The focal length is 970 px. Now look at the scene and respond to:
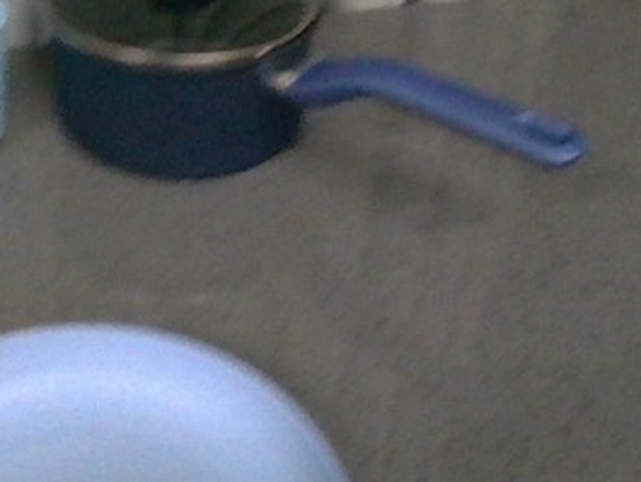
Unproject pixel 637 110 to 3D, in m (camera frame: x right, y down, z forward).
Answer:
(0.218, -0.090, 0.668)

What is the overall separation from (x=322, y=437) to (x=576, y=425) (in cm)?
11.9

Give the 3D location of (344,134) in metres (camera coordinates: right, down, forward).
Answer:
(0.015, -0.068, 0.615)

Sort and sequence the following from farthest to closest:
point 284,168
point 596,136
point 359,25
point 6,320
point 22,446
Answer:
point 359,25 > point 596,136 > point 284,168 > point 6,320 > point 22,446

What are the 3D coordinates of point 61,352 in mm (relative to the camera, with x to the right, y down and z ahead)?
(-115, 49, 425)

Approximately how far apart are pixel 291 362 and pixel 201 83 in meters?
0.158

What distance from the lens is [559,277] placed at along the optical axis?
533 mm

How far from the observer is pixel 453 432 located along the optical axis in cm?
44.5

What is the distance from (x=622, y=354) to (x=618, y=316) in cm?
2.8

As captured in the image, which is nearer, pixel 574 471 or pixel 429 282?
pixel 574 471

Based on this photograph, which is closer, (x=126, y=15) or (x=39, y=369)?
(x=39, y=369)

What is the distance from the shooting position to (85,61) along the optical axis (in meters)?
0.518

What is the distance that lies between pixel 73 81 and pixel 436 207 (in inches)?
8.71

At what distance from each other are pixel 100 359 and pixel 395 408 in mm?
137

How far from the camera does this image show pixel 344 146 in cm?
60.4

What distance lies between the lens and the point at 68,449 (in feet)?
1.339

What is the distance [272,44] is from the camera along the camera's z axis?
52.1cm

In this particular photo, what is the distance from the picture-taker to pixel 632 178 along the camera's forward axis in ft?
1.995

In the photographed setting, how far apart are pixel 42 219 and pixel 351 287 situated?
174 millimetres

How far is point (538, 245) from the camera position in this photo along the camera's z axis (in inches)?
21.67

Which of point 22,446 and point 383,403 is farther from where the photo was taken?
point 383,403

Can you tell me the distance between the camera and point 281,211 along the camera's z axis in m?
0.551

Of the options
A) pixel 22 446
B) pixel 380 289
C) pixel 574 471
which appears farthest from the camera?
pixel 380 289
